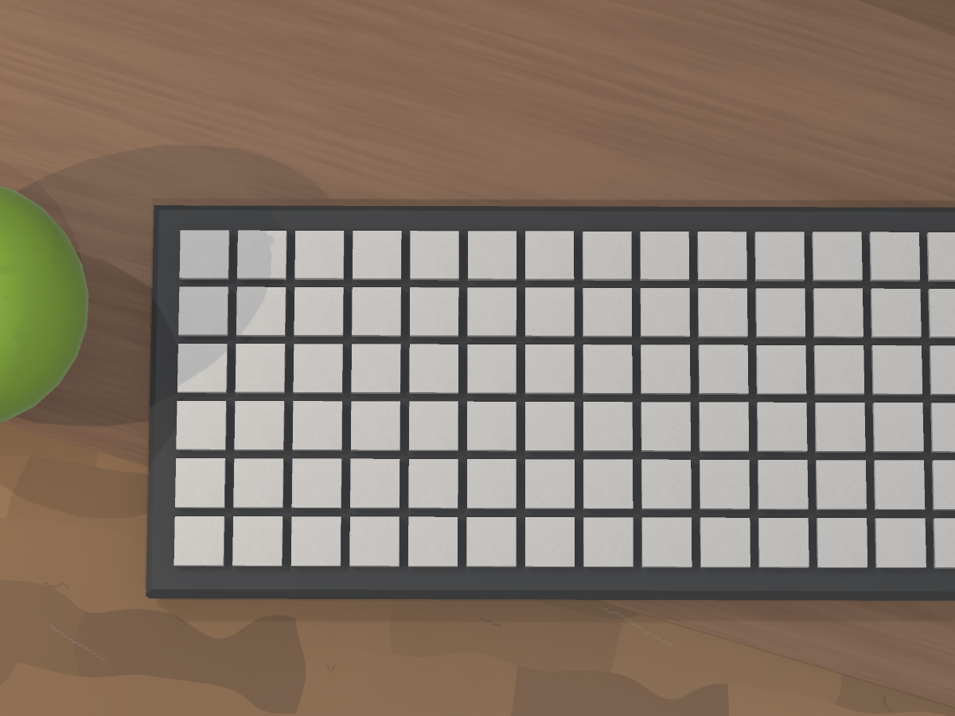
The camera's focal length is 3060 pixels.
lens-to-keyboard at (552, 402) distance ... 39.5 inches
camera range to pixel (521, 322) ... 39.8 inches
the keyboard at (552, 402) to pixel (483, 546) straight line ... 2.1 inches
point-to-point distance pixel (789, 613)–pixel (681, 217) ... 5.3 inches
